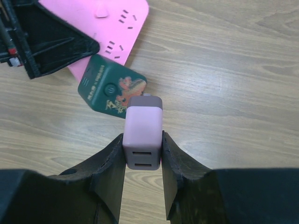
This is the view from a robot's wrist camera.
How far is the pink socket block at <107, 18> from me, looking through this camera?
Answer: about 0.224 m
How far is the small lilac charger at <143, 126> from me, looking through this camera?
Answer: about 0.124 m
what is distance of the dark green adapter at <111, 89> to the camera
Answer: about 0.205 m
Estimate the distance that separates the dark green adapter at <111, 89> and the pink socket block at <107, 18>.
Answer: about 0.092 m
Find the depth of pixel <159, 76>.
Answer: about 0.279 m
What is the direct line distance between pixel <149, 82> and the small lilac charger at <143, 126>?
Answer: about 0.167 m
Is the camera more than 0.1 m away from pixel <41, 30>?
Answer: yes
